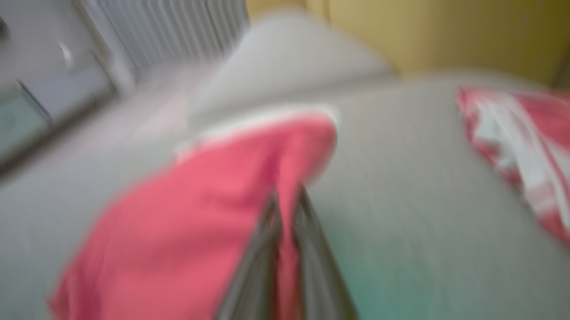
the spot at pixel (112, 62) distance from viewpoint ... 2534 mm
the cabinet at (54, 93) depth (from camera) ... 1781 mm
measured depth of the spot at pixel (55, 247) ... 205 mm
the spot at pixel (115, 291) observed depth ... 111 mm
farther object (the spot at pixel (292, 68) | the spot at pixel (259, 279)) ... The spot at pixel (292, 68)
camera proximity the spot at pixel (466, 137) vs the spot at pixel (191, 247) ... The spot at pixel (191, 247)
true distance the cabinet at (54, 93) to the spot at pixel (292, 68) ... 2391 mm
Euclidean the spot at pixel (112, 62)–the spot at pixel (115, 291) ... 3443 mm
